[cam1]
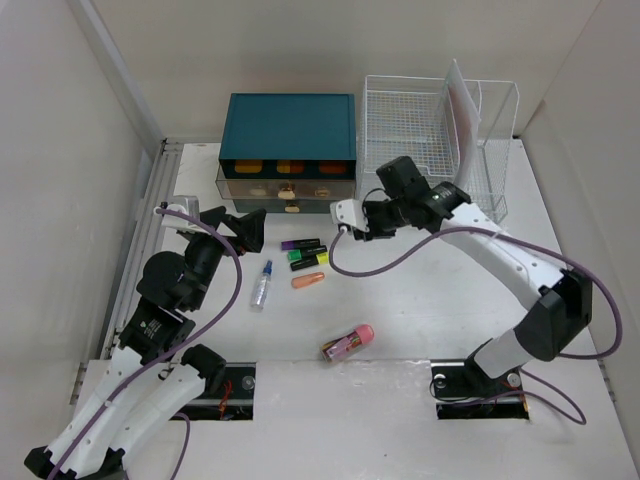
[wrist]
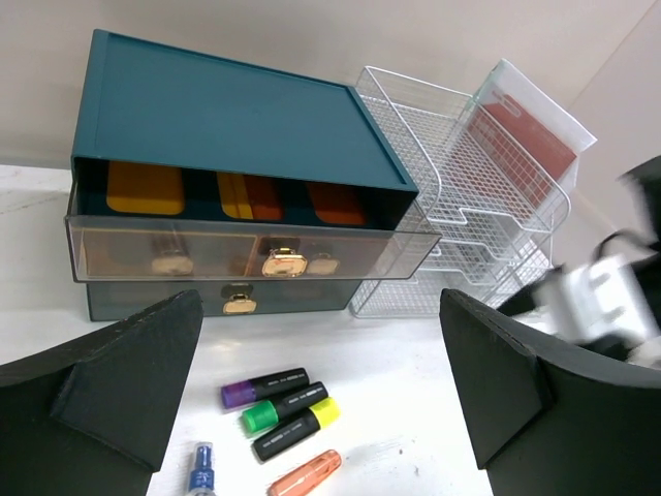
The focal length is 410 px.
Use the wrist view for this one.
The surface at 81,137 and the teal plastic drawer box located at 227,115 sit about 14 cm from each other.
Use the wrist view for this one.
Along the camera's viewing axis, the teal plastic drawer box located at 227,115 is 41 cm out.
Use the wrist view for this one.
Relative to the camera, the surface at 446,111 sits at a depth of 74 cm.
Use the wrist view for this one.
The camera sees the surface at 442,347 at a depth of 62 cm.
